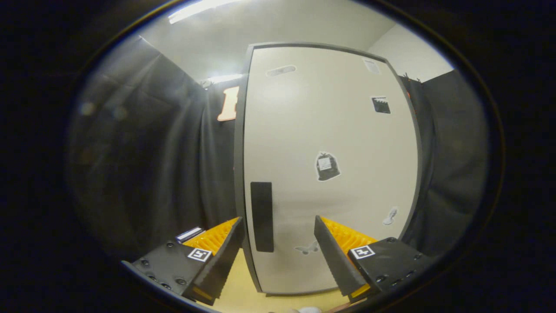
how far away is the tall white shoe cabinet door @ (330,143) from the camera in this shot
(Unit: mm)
It's 203 millimetres away.
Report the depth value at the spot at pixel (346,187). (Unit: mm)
About 197 millimetres from the camera.
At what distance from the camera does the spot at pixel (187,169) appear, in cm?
The spot at pixel (187,169) sits about 73.7 centimetres away.
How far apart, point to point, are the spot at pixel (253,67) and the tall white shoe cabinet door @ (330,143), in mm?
About 233 millimetres apart.
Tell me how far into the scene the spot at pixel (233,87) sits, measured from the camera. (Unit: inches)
32.4 inches.
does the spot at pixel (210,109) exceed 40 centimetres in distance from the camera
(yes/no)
Yes
